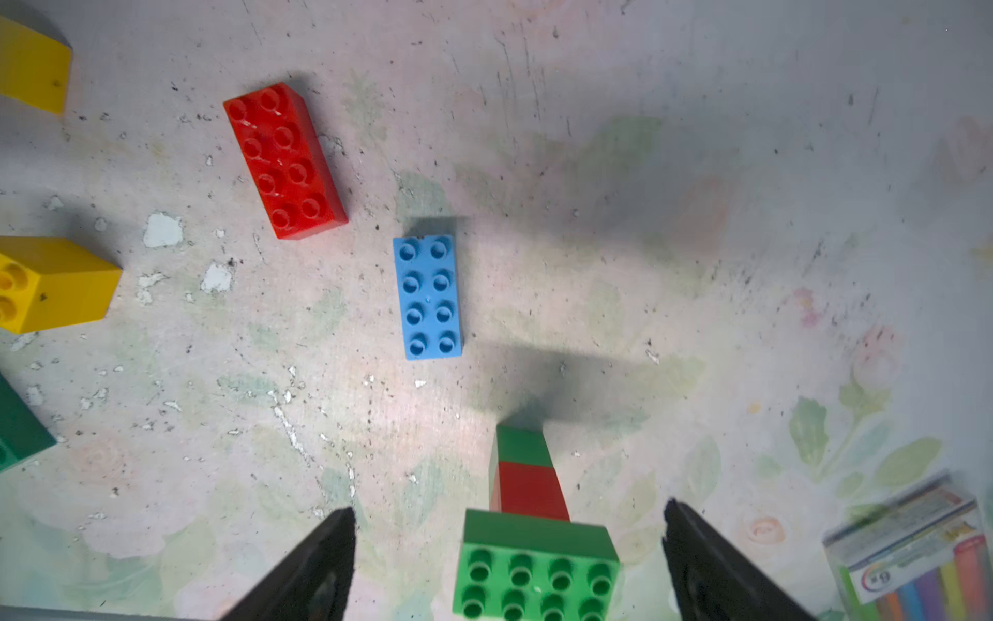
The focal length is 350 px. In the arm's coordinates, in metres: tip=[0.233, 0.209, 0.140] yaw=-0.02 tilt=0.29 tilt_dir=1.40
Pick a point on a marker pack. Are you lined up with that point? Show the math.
Marker pack: at (907, 554)
Where the gripper would land: (493, 365)
Gap right in the picture ≈ 0.299 m
Gap up in the picture ≈ -0.131 m
Picture right, in the arm's axes = (cos(yaw), sin(yaw)) = (cos(-0.02), sin(-0.02)) = (1.000, -0.020)
Picture up, in the arm's axes = (-sin(yaw), cos(yaw)) = (0.020, 1.000)
Move = gap right × picture right + gap up × picture up = 0.299 × (1.000, -0.020) + (-0.131) × (0.020, 1.000) = (0.296, -0.137) m
Target = tip + move = (0.233, 0.209) + (0.296, -0.137) = (0.529, 0.072) m
Distance to move = √(0.296² + (-0.137)²) = 0.326 m
Lined up (within 0.02 m)? 0.326 ≥ 0.02, so no
